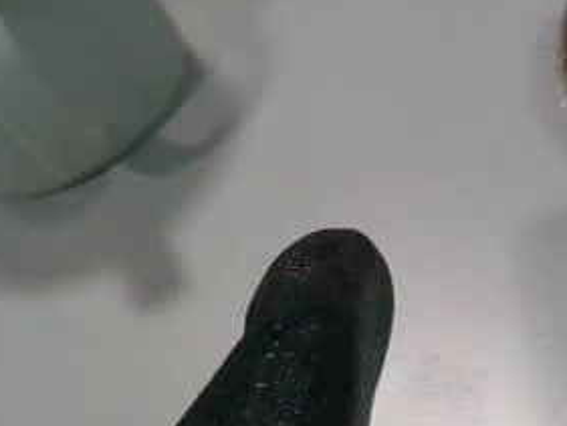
(1) farther from camera: the point at (271, 190) or the point at (527, 219)? Tell me briefly.
Solution: The farther one is the point at (271, 190).
(2) How far is it from the point at (527, 219) over to the point at (271, 190) in inches? Tell me briefly.
Solution: Estimated: 2.8 in.
(3) Let me know the depth of the point at (235, 213). I need it in inches. Tell me briefly.
Solution: Estimated at 8.8 in.
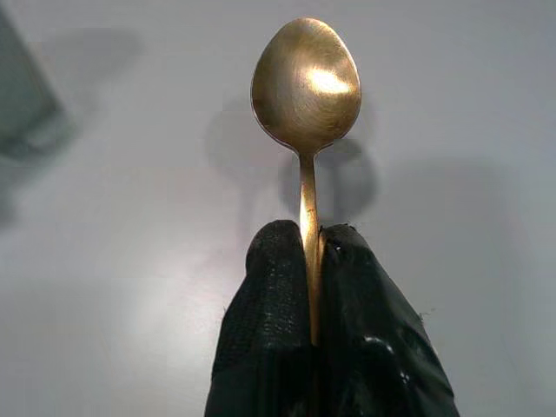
(4) farther from camera: the point at (326, 261) or the point at (187, 266)? Tell me briefly.
Solution: The farther one is the point at (187, 266).
(5) How far is it from the point at (103, 94) over to the point at (316, 379) in inches? Tell me briefly.
Solution: Estimated: 7.8 in.
(6) Let me know the depth of the point at (515, 264). I need it in inches. Tell me briefly.
Solution: Estimated at 5.3 in.
